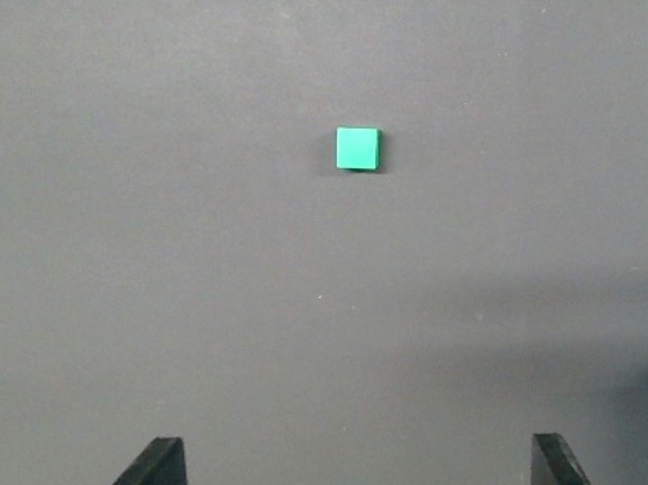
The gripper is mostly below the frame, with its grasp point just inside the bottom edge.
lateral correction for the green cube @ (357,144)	Left
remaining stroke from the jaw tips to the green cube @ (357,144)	38.0 cm
